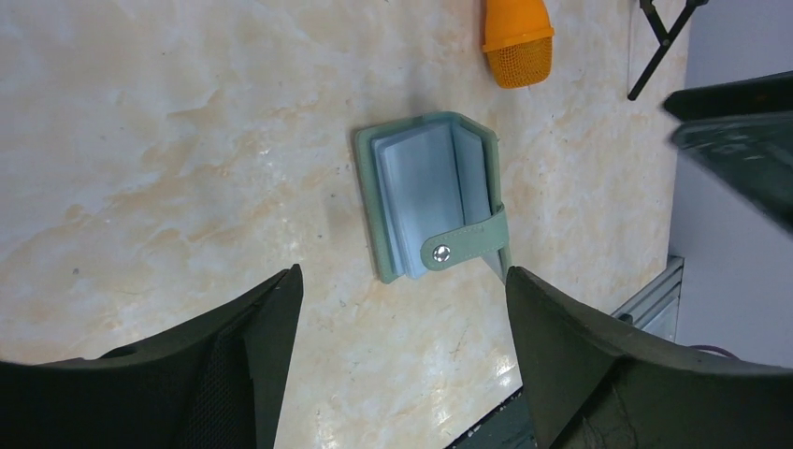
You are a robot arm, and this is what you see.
- Is the gripper going to be short of the card holder near (427, 154) even after moving 0.2 meters in the direction it points?
1: No
2: Yes
- 1: No
- Give the horizontal offset in the image from the fingertips to the card holder near (427, 154). Answer in metres.
- Right 0.016 meters
